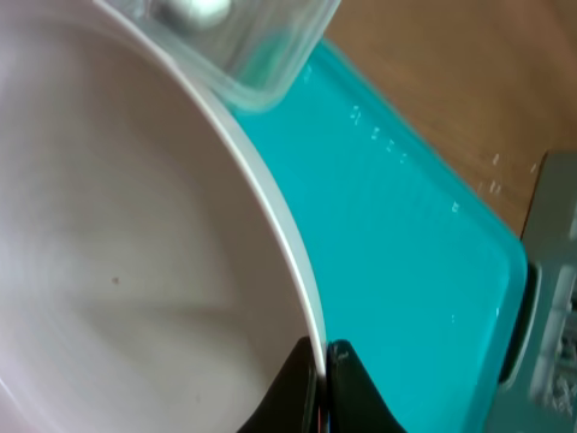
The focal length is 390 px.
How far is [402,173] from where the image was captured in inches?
14.15

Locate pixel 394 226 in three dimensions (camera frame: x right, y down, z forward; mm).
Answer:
(99, 9, 356)

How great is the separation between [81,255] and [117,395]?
4.6 centimetres

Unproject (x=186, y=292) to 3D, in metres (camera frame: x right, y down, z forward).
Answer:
(-0.028, 0.021, 0.113)

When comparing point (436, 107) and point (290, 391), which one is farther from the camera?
point (436, 107)

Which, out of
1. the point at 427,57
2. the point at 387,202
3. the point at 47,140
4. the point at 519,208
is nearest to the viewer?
the point at 47,140

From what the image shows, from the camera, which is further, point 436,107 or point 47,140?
point 436,107

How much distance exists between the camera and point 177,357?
0.384 ft

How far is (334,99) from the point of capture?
0.318 m

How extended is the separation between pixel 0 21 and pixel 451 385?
0.454m

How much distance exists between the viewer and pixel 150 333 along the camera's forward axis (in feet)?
0.392

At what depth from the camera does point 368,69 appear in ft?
1.118

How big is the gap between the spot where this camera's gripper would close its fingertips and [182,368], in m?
0.046

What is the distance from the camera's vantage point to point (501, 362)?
42.7cm

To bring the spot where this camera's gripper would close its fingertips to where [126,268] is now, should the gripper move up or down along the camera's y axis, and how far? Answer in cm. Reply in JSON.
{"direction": "up", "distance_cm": 1.9}

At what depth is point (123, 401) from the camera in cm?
12.7

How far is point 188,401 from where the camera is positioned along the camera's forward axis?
0.117 m

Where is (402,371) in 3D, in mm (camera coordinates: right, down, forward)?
(110, 149, 366)

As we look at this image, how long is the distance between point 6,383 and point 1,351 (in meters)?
0.011

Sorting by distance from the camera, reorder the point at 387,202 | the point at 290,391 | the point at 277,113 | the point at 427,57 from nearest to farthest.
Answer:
the point at 290,391, the point at 277,113, the point at 387,202, the point at 427,57

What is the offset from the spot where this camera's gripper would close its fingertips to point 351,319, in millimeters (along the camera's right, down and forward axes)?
(47, 54, 238)

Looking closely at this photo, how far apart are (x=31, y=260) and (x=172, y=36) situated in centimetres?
17.1

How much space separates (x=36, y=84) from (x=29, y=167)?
0.025 metres

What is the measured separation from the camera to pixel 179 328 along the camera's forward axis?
115 mm

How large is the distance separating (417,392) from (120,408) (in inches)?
12.98

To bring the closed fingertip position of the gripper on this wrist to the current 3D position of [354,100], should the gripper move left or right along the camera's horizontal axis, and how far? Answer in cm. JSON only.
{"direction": "right", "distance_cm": 4.8}

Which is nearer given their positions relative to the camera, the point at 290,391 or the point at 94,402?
the point at 290,391
